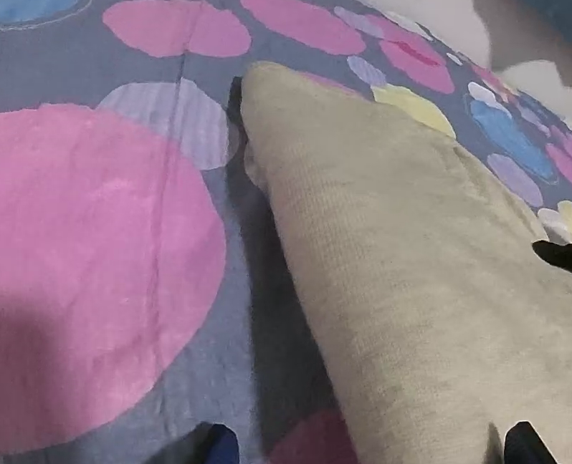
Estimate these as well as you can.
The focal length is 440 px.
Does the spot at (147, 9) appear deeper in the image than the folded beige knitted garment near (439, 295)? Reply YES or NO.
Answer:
YES
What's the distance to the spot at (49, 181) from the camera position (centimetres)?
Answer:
15.3 cm
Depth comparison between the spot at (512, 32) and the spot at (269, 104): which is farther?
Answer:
The spot at (512, 32)
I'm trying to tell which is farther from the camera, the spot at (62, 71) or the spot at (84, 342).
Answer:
The spot at (62, 71)
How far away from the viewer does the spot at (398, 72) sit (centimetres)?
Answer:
42.5 cm
